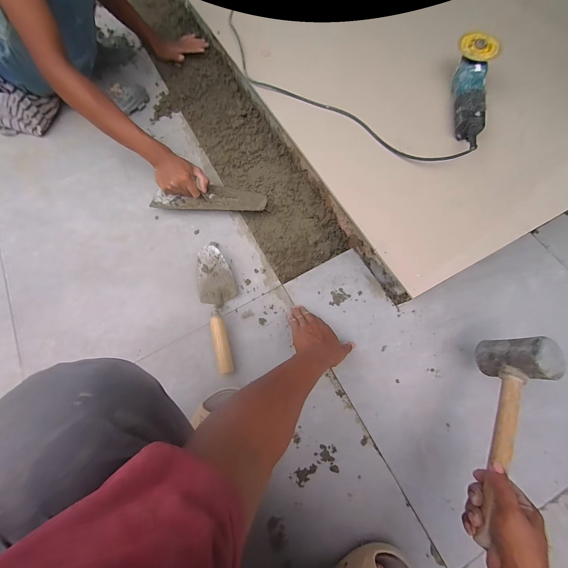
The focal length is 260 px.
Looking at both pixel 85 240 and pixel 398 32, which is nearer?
pixel 85 240

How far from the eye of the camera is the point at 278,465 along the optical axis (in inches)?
20.08

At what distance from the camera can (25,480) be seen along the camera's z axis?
14.7 centimetres

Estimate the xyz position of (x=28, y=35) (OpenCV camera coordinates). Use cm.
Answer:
(-49.7, -48.3, 51.2)

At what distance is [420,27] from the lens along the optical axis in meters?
0.775

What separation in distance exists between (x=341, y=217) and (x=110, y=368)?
0.555 meters

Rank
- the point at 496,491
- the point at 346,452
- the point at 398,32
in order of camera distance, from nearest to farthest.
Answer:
the point at 496,491 < the point at 346,452 < the point at 398,32

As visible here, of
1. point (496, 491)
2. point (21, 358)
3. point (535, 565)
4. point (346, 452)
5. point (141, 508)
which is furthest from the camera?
point (21, 358)

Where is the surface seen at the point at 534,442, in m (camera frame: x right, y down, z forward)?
(0.506, 0.319, 0.532)

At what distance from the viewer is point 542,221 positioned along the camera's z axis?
0.534 metres

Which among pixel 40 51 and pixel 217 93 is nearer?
pixel 40 51

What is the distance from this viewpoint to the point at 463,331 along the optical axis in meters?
0.575

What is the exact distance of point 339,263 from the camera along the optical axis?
64.0cm

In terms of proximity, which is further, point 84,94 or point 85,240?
point 85,240

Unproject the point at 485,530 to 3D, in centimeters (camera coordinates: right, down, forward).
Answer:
(26.7, 32.7, 34.8)

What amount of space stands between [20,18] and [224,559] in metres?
0.875

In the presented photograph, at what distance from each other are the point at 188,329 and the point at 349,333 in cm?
36.3

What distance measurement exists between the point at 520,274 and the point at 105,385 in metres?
0.790

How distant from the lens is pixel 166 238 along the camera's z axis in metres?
0.674

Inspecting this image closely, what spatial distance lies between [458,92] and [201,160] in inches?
26.23

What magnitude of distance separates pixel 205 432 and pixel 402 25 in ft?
3.636

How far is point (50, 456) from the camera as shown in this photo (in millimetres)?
154

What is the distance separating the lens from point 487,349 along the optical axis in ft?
1.575
